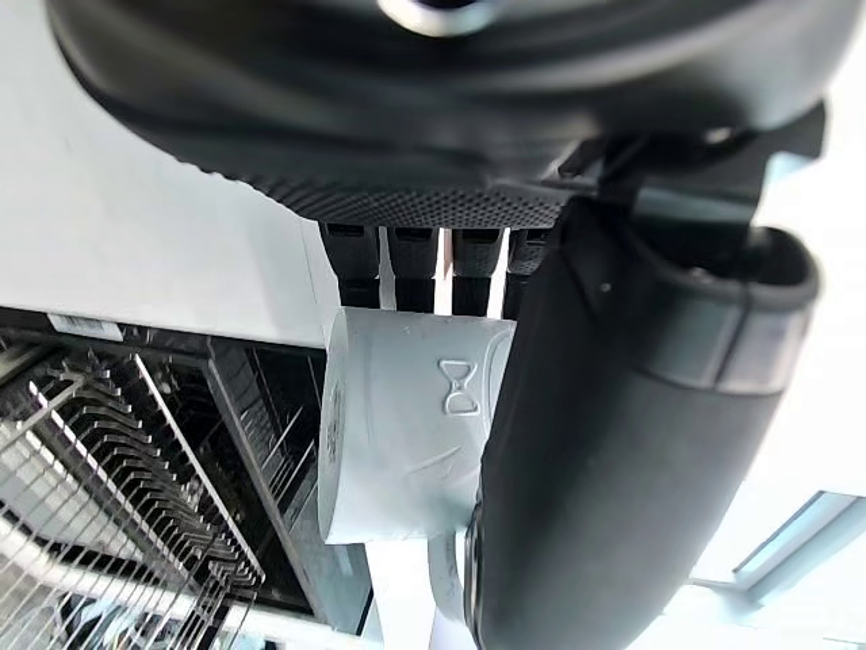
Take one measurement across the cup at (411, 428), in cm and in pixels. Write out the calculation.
Actual size ≈ 6.3 cm
Opposite edges: (401, 537), (423, 314)
Apparent size = √((423 - 401)² + (537 - 314)²) = 224 px
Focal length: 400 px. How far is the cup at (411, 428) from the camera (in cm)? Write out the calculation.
Distance from the camera = focal length × actual size / apparent size = 400 × 6.3 / 224 = 11.2 cm
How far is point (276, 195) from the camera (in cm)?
8.2
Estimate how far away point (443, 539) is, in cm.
10.5
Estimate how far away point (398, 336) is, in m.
0.115
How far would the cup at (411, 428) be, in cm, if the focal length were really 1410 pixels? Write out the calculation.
Distance from the camera = focal length × actual size / apparent size = 1410 × 6.3 / 224 = 39.7 cm
